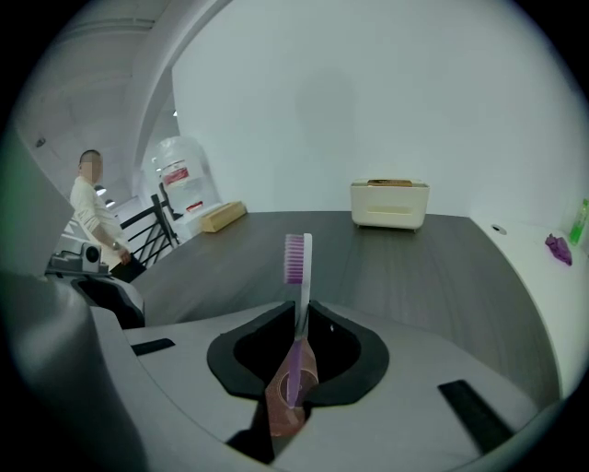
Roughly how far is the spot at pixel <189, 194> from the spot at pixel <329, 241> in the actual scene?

Roughly 74.3 centimeters in a straight line.

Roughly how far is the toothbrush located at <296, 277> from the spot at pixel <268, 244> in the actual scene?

Roughly 31.5 centimeters in a straight line.

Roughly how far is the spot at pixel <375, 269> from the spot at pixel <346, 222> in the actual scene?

Roughly 21.6 centimeters in a straight line.

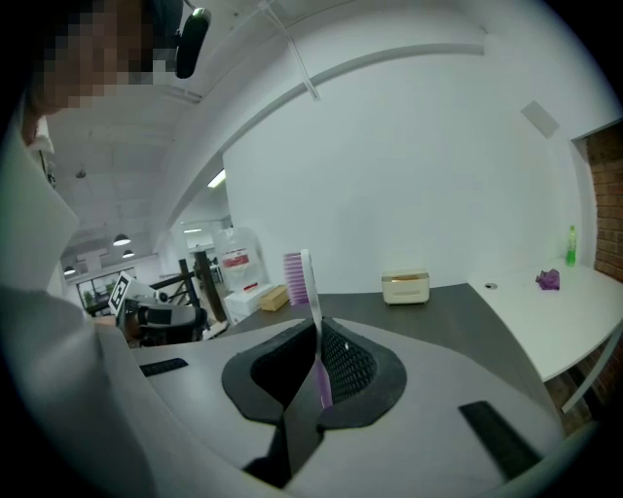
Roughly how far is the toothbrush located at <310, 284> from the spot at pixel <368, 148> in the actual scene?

Roughly 76.2 centimeters in a straight line.

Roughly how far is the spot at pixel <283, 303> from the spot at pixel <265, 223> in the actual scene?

Roughly 54.5 centimeters in a straight line.

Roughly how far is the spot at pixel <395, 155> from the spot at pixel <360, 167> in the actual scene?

Roughly 17.7 centimeters in a straight line.

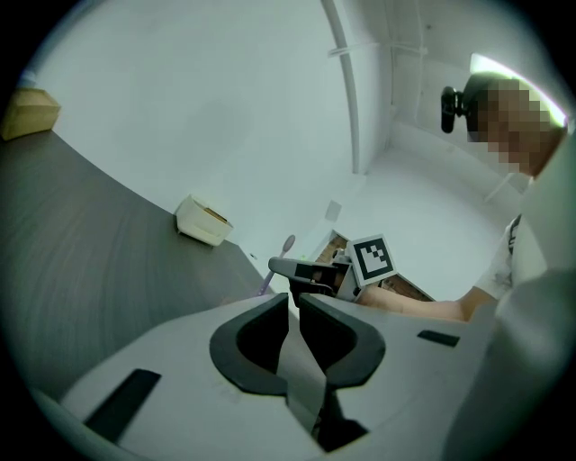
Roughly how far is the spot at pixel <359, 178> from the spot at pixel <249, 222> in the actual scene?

Roughly 136.1 centimeters in a straight line.

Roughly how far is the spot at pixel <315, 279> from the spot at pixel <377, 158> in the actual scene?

Roughly 205.4 centimeters in a straight line.

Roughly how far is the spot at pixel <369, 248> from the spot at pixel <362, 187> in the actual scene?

Roughly 160.1 centimeters in a straight line.

